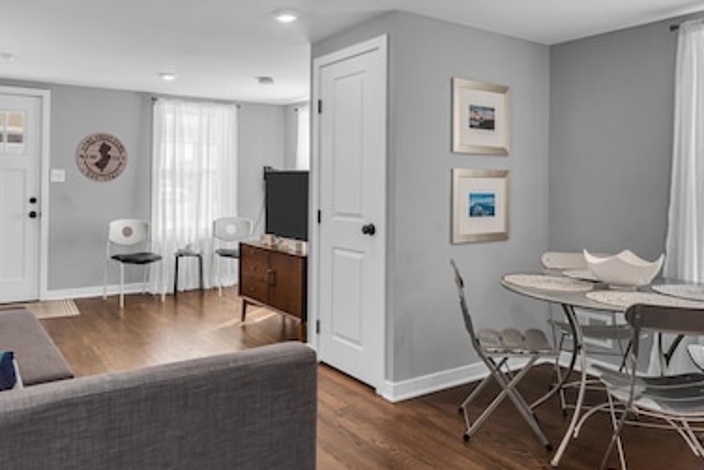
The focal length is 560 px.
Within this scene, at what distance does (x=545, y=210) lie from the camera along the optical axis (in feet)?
14.0

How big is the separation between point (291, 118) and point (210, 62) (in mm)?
2540

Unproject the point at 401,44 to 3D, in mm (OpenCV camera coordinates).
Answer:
(290, -1152, 3289)

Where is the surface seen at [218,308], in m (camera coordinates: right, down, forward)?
(-1.38, 0.73, 5.62)

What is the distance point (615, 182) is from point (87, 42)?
383 centimetres

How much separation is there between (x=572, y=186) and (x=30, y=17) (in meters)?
3.82

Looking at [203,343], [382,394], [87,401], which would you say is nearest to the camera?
[87,401]

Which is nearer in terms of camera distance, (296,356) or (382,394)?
(296,356)

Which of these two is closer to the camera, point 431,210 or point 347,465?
point 347,465

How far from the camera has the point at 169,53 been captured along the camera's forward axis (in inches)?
164

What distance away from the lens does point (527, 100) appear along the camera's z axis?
13.3ft

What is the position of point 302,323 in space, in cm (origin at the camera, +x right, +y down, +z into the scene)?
(-41, 69, 449)

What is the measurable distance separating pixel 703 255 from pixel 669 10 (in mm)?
1440

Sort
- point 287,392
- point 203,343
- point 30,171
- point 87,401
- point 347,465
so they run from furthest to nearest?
point 30,171, point 203,343, point 347,465, point 287,392, point 87,401

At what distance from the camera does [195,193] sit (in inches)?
250

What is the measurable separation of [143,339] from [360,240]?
208 cm

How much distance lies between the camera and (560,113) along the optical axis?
415 cm

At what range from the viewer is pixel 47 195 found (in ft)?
17.9

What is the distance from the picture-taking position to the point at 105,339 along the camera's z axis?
4.38 meters

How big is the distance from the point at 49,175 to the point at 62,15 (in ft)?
9.04

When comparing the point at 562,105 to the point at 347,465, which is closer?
the point at 347,465

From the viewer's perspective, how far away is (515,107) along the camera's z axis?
3.99 m

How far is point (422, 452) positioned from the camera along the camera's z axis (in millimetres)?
2848
